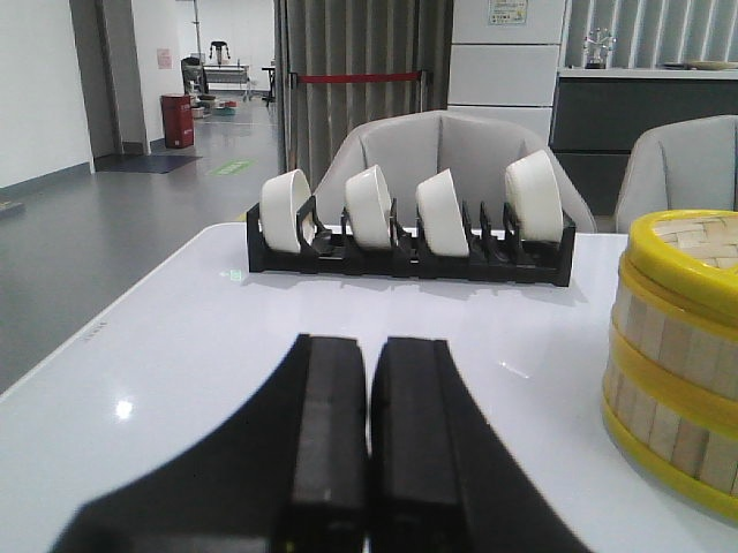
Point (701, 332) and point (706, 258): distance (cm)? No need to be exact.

Roughly 5 centimetres in a straight line.

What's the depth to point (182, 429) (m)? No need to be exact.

It's 0.43 metres away.

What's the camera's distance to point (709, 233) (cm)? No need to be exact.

About 38 centimetres from the camera.

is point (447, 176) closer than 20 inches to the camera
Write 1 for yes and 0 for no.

0

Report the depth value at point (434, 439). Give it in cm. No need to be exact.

About 8 centimetres.

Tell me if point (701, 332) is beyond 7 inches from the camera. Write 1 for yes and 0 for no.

1

